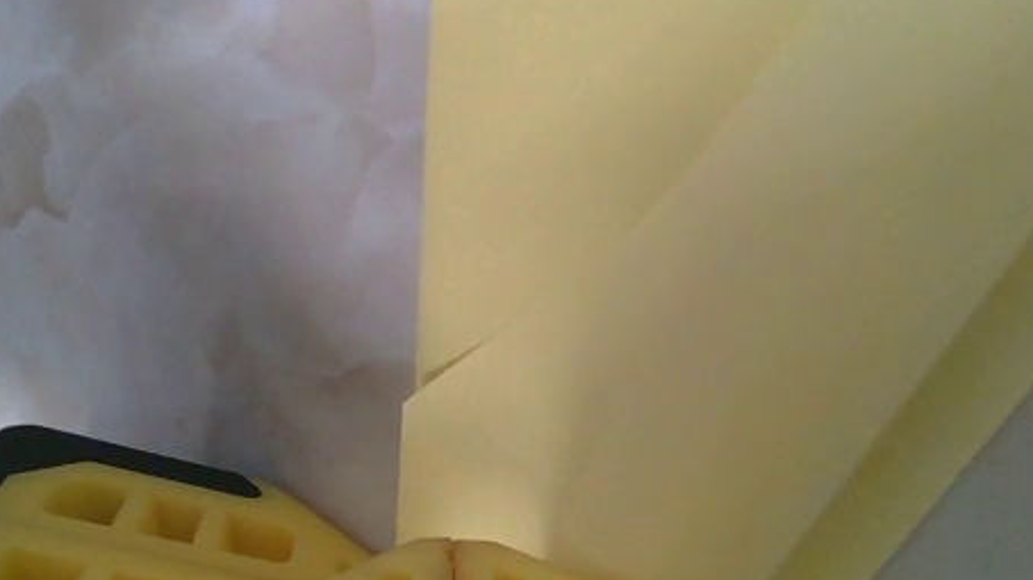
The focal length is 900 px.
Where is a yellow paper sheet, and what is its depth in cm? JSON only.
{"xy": [658, 428], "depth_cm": 9.3}
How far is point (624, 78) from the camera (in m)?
0.092
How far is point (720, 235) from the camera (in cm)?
8.6
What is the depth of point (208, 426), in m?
0.155
